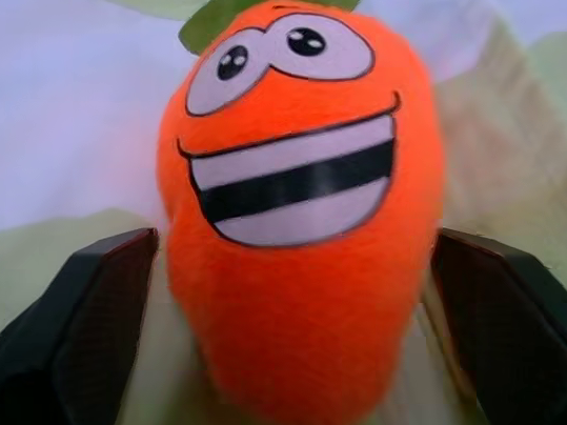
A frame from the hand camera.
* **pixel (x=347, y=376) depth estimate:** 7 cm
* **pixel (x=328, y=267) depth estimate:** 7 cm
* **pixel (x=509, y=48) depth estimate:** 13 cm
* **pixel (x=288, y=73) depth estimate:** 8 cm
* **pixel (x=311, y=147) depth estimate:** 8 cm
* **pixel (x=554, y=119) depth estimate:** 11 cm
